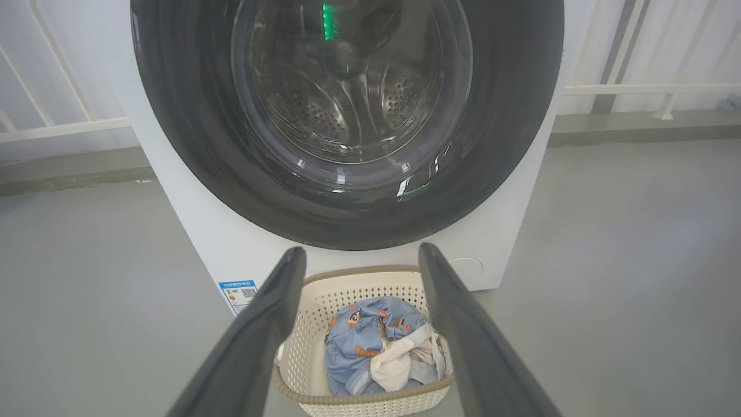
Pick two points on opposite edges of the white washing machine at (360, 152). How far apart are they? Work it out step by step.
Actual size ≈ 55.7 cm
Edges: (146, 152), (543, 152)
Size in the image = 543 - 146 = 397 px
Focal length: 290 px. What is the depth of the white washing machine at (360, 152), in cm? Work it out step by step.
Distance = focal length × actual size / size in the image = 290 × 55.7 / 397 = 40.7 cm
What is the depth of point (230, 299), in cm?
54.5
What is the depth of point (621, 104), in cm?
136.9
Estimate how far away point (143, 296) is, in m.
0.663
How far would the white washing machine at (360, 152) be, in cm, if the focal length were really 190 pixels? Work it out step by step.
Distance = focal length × actual size / size in the image = 190 × 55.7 / 397 = 26.7 cm
